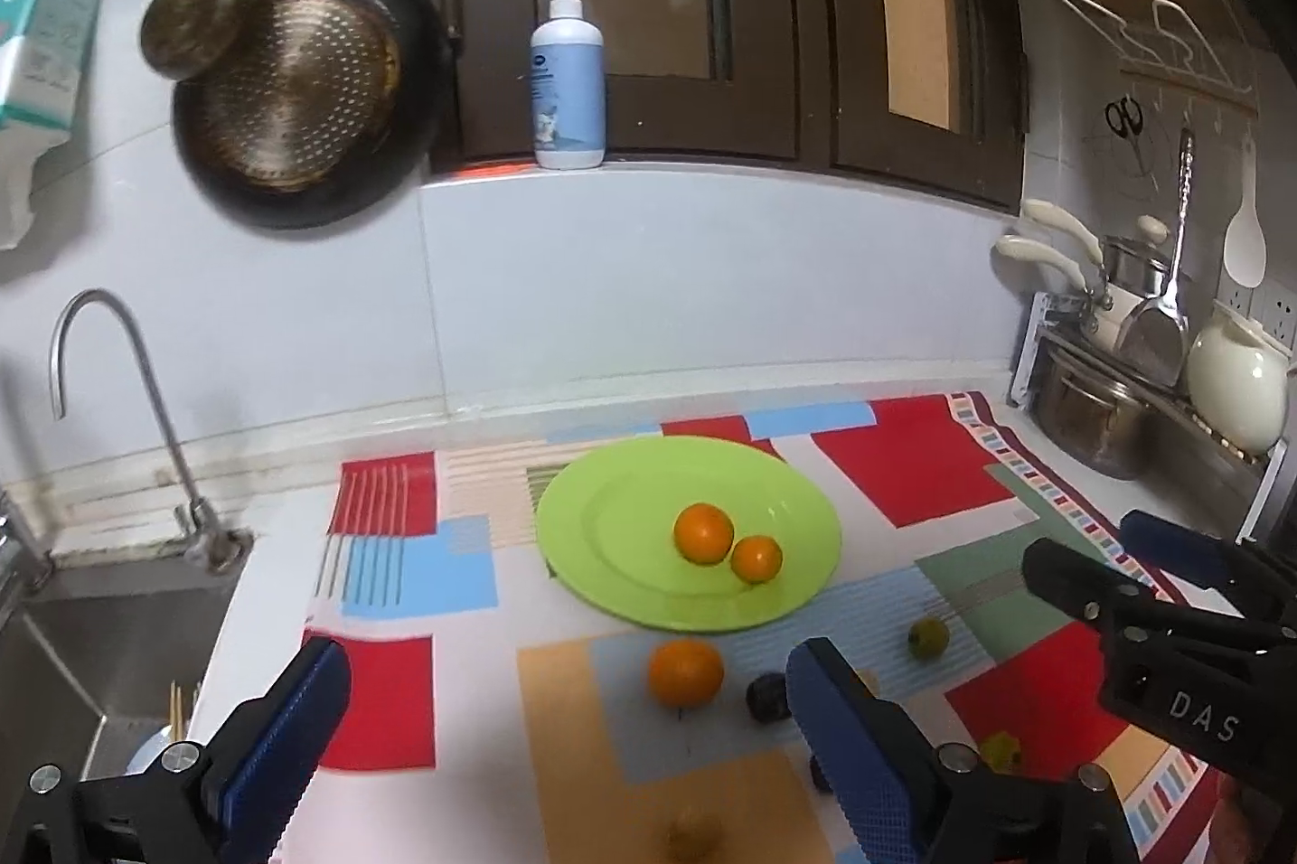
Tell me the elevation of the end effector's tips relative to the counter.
about 155 mm
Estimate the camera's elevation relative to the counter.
about 257 mm
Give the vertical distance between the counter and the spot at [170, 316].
about 182 mm
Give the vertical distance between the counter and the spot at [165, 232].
about 258 mm
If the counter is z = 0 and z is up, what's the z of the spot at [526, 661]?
about 0 mm
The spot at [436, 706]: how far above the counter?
about 0 mm
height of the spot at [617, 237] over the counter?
about 186 mm
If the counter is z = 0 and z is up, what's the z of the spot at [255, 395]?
about 90 mm
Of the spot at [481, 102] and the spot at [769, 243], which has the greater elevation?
the spot at [481, 102]
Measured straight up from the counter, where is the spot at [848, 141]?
about 292 mm
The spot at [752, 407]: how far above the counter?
about 23 mm
